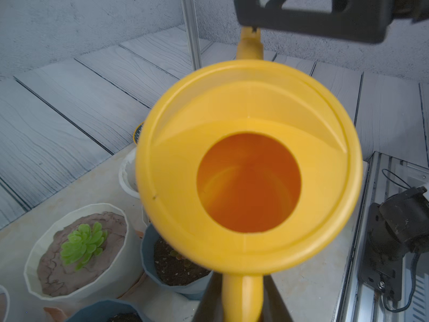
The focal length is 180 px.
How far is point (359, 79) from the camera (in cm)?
51.1
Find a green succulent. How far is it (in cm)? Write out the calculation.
Pixel: (83, 245)
Edge pixels: (72, 231), (92, 256)
Span in pixels = √((92 − 72)² + (256 − 231)²) = 32 px
Actual span ≈ 4.8 cm
Depth = focal length × actual span / span in pixels = 180 × 4.8 / 32 = 27.0 cm
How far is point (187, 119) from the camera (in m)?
0.073
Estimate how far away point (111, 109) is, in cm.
54.9
